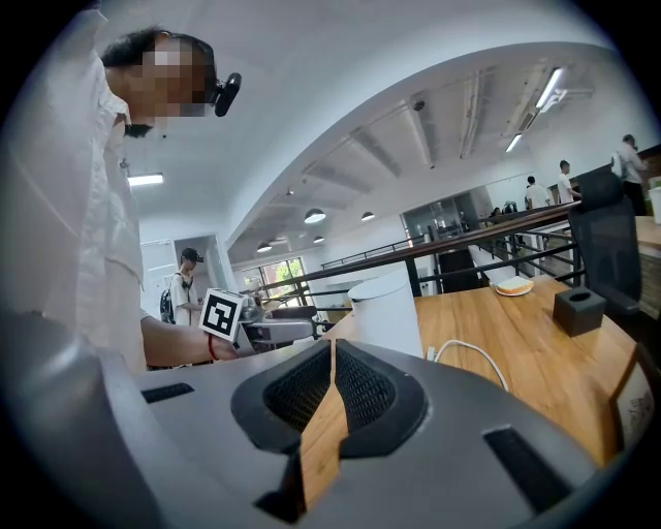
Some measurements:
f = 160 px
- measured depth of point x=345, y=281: 20.3 ft
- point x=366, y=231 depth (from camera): 20.5 ft
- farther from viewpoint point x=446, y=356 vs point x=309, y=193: Point x=309, y=193
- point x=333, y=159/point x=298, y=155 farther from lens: Point x=333, y=159
